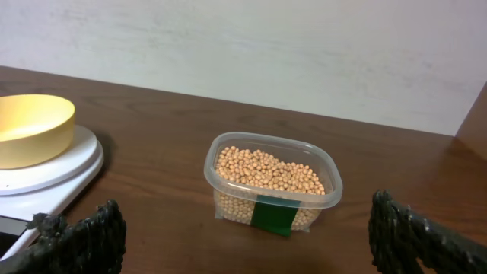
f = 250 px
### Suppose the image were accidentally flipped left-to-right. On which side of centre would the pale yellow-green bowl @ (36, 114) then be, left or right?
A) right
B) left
A

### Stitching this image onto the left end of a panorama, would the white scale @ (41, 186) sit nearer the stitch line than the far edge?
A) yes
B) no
B

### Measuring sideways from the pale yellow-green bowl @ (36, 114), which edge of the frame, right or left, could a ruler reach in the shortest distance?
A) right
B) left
B

